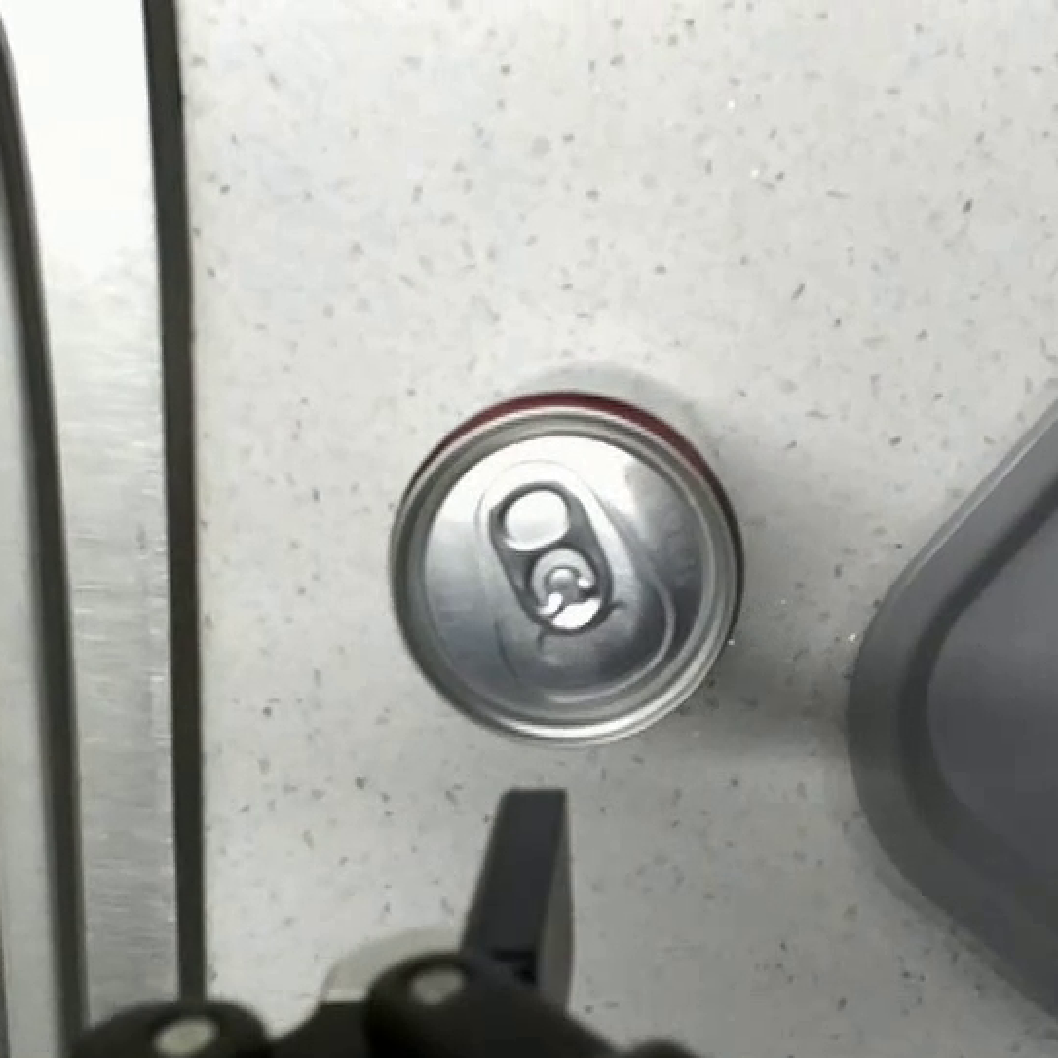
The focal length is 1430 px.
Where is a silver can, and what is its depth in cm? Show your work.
Pixel: (564, 515)
Endpoints: (566, 392), (566, 743)
Apparent span = 743 - 392 = 351 px
Real span ≈ 5.4 cm
Depth = focal length * real span / apparent span = 1430 * 5.4 / 351 = 22.0 cm
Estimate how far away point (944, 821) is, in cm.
34.0
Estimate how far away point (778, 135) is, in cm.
30.3
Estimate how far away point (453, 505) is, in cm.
21.6
